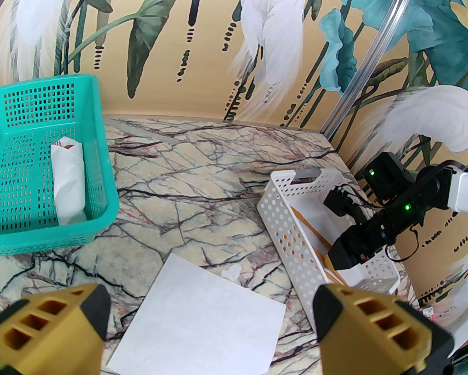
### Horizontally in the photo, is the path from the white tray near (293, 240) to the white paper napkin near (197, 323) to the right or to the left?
Left

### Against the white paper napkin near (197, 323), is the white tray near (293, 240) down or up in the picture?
Up

